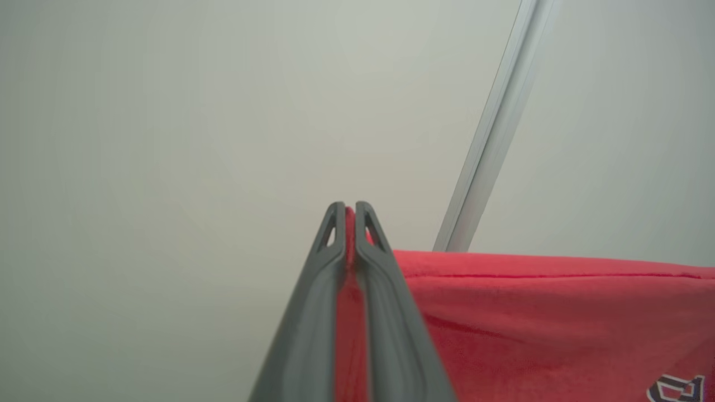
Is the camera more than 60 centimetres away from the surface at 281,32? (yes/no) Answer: No
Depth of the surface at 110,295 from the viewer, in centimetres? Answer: 39 centimetres
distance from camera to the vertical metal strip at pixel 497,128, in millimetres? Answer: 451 millimetres
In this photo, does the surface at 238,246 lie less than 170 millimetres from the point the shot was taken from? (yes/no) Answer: No
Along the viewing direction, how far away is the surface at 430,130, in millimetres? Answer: 438 millimetres
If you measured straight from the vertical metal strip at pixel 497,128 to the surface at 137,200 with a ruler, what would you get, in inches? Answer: 22 inches
